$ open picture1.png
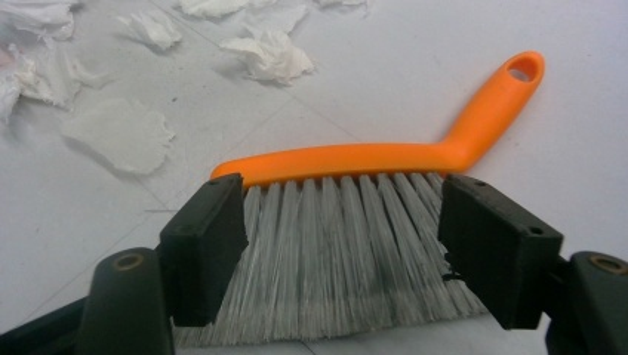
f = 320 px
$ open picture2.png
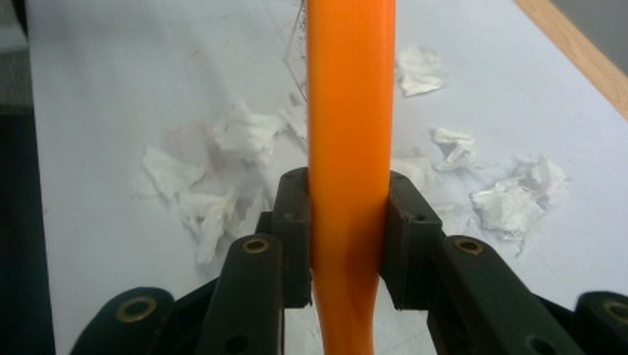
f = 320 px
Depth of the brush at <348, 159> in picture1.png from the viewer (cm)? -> about 14.4 cm
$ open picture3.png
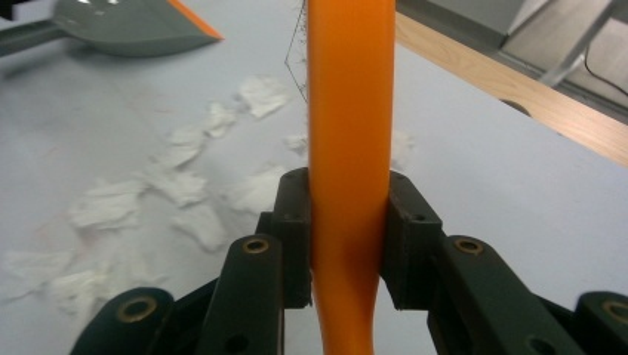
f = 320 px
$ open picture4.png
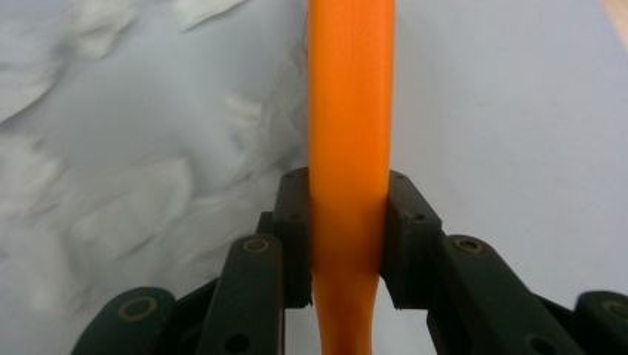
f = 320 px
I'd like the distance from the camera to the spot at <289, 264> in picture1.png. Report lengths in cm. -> about 12.7 cm
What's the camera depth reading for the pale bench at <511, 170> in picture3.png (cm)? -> about 29.2 cm
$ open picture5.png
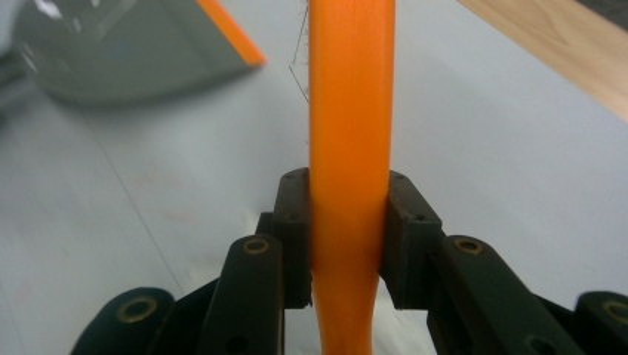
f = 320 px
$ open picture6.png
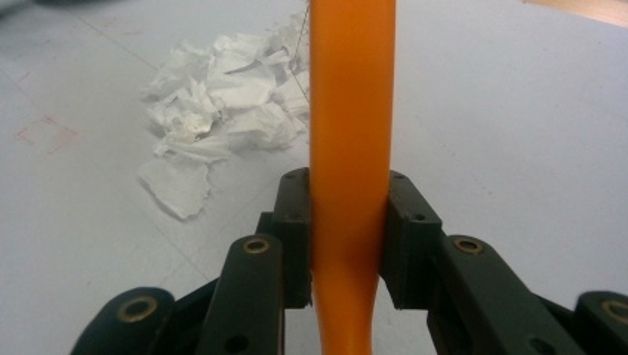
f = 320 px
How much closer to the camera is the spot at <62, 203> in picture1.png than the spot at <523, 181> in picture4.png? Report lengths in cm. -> 2.4 cm
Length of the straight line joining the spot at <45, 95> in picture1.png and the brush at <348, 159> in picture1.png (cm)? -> about 17.4 cm
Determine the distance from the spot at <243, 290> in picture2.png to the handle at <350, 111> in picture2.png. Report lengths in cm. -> about 4.9 cm
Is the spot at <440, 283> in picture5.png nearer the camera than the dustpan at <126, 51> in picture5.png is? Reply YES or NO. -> YES
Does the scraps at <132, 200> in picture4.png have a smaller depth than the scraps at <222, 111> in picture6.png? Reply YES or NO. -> YES
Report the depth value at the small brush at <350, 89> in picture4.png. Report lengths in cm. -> about 8.1 cm
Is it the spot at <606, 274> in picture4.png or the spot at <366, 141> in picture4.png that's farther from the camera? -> the spot at <606, 274> in picture4.png
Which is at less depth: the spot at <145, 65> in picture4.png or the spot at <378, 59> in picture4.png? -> the spot at <378, 59> in picture4.png
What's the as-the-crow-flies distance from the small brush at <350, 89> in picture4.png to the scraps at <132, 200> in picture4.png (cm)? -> about 11.3 cm
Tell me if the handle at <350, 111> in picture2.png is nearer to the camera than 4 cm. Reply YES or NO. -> NO
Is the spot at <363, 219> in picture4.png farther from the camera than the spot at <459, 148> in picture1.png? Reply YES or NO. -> NO
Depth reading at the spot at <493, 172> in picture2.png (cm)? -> about 26.5 cm
